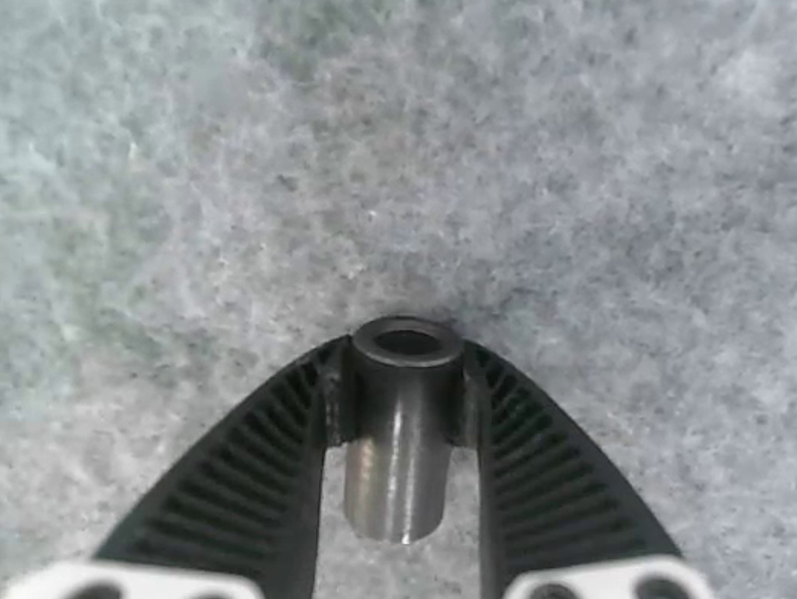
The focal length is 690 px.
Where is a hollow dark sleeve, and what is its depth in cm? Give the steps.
Position in the image: (399, 451)
Opposite edges: (400, 317), (415, 540)
Size in pixels = √((415 - 400)² + (540 - 317)²) = 224 px
Real size ≈ 3.8 cm
Distance from the camera = focal length · real size / size in pixels = 690 · 3.8 / 224 = 11.7 cm
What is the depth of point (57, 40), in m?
0.113
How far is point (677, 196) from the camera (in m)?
0.113
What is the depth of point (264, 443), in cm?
9.9
